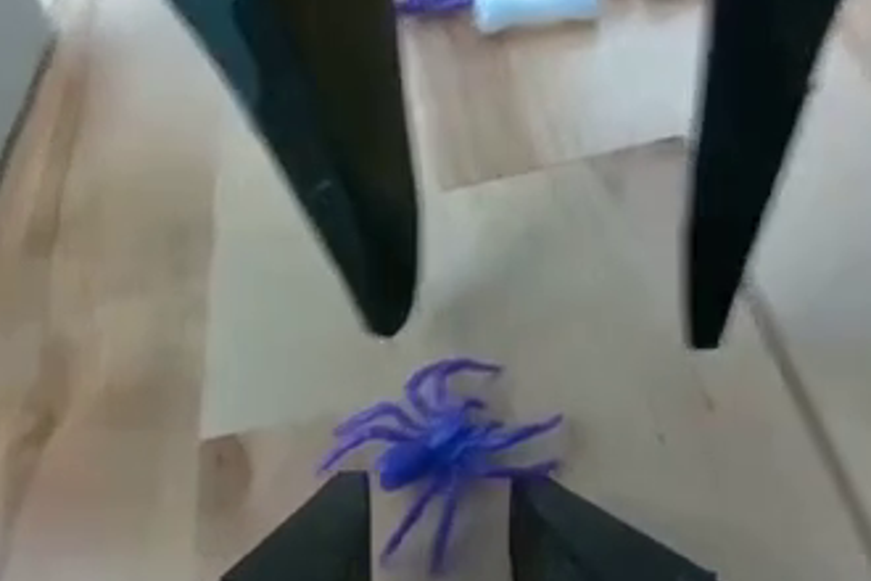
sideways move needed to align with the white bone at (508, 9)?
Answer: 19 mm to the right
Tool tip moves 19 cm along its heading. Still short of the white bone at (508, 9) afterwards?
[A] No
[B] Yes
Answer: A
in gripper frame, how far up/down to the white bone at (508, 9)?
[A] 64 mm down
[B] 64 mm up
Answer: B
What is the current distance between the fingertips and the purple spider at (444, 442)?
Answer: 14 mm
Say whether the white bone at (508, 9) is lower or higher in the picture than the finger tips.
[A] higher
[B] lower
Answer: A
